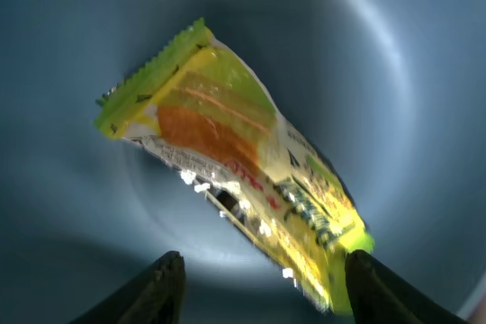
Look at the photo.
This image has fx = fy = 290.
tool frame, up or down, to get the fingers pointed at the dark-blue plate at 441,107 up
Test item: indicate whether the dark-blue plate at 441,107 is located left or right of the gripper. right
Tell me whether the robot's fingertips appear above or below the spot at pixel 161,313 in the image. Above.
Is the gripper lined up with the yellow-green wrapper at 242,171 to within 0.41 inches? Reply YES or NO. NO.
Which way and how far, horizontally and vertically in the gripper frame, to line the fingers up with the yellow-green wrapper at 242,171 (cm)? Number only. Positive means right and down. (-0.7, -2.0)
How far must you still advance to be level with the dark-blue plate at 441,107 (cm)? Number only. 5.7
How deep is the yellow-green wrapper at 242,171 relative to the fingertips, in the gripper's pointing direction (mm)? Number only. 27
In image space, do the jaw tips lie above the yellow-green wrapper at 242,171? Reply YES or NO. NO.
